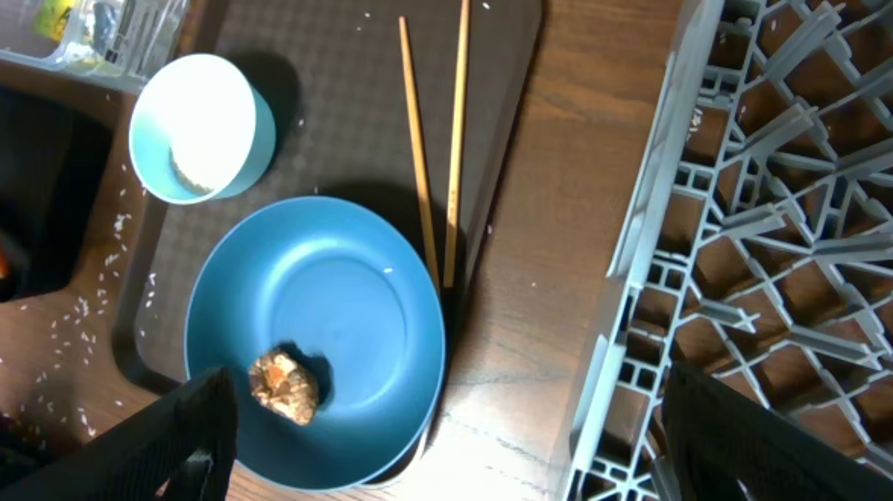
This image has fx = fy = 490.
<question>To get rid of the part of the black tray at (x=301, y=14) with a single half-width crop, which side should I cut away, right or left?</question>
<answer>left</answer>
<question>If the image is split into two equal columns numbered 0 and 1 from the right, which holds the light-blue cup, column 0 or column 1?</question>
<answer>column 1</answer>
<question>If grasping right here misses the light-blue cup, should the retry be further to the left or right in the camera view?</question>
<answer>left</answer>
